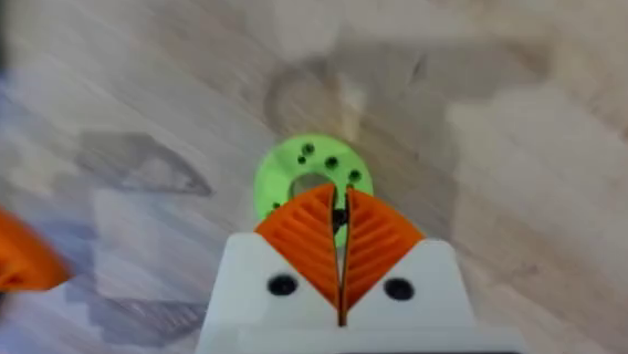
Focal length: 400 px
i need the depth for the point at (574, 70)
(A) 27.4 cm (B) 44.3 cm (C) 16.9 cm (D) 71.7 cm
Answer: A
Give me the range from the camera to the point at (170, 305).
(A) 9.6 cm (B) 18.5 cm (C) 35.8 cm (D) 5.0 cm
Answer: C
What's the depth to the point at (3, 318)?
(A) 58.2 cm (B) 37.5 cm
Answer: B
